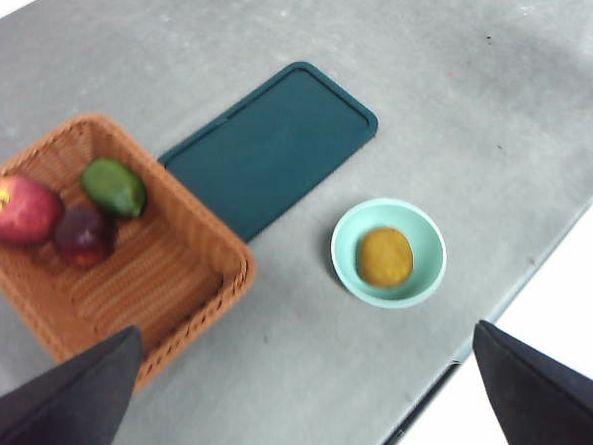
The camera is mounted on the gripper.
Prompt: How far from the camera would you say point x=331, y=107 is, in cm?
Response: 61.5

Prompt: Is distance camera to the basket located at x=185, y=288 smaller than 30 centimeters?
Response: No.

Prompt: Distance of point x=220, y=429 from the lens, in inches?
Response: 17.4

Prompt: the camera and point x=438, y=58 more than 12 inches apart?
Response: Yes.

